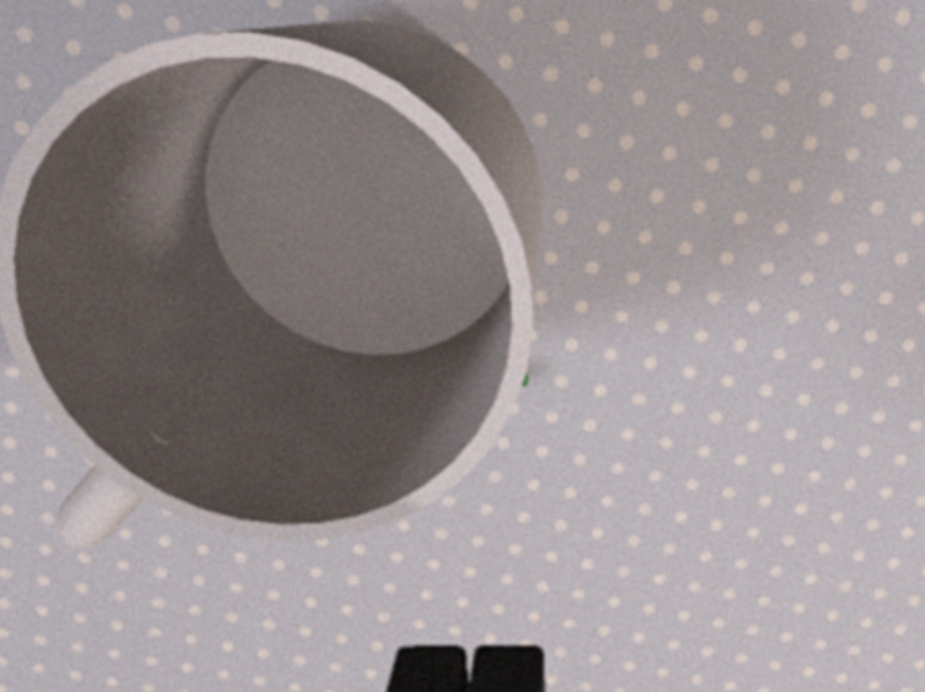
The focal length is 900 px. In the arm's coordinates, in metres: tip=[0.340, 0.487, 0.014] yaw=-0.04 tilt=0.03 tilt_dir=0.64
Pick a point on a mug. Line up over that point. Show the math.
Mug: at (272, 278)
Spot straight below the gripper: (508, 395)
Error right in the picture ≈ -0.052 m
Error up in the picture ≈ 0.033 m
Picture right, in the arm's axes = (cos(yaw), sin(yaw)) = (cos(-0.04), sin(-0.04)) = (0.999, -0.040)
Picture up, in the arm's axes = (-sin(yaw), cos(yaw)) = (0.040, 0.999)
Move = error right · picture right + error up · picture up = -0.052 · (0.999, -0.040) + 0.033 · (0.040, 0.999) = (-0.051, 0.035) m
New position = tip + move = (0.340, 0.487) + (-0.051, 0.035) = (0.289, 0.522) m
Length of the move = √((-0.051)² + 0.035²) = 0.062 m
Lined up before the move (within 0.02 m)? 0.062 ≥ 0.02, so no
